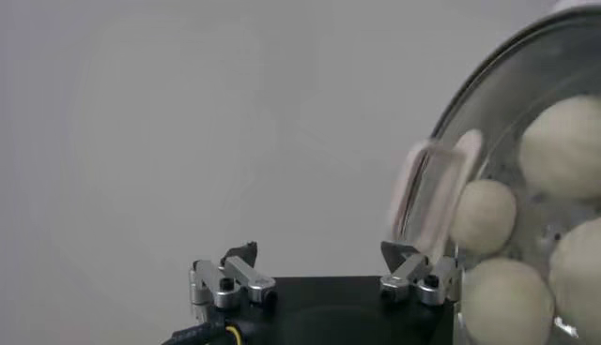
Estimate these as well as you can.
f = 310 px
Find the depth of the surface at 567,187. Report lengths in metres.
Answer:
The depth is 0.218 m.
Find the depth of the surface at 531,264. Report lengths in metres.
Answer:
The depth is 0.256 m.
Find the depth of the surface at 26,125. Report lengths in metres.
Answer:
The depth is 0.571 m.
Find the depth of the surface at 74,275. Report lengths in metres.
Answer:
The depth is 0.591 m.
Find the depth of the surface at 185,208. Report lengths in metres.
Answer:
The depth is 0.563 m.
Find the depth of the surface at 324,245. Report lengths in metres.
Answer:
The depth is 0.560 m.
